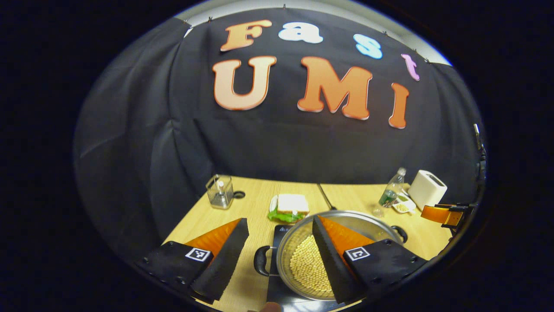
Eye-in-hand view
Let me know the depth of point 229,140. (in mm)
739 millimeters.
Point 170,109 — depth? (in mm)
643 millimeters.
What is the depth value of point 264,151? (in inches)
29.3 inches.
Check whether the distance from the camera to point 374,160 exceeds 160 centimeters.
No.
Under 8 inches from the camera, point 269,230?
No.
